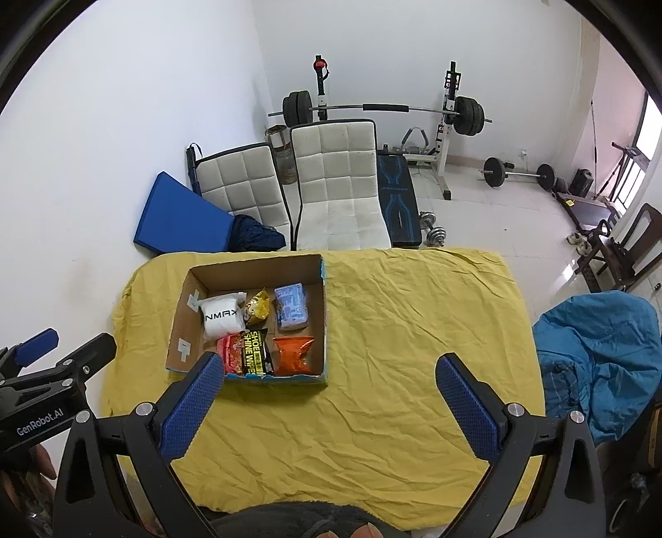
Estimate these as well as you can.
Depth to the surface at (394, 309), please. Estimated at 565 millimetres.
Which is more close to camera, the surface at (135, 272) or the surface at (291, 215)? It looks like the surface at (135, 272) is nearer.
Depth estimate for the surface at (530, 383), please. The surface at (530, 383) sits about 408 millimetres away.
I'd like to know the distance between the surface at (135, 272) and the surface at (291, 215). The distance is about 812 millimetres.
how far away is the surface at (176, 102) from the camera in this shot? Roughly 753 millimetres from the viewpoint.
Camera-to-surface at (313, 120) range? That's 1674 millimetres.
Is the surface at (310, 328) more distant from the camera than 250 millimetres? yes
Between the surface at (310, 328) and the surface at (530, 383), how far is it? My estimate is 533 millimetres.
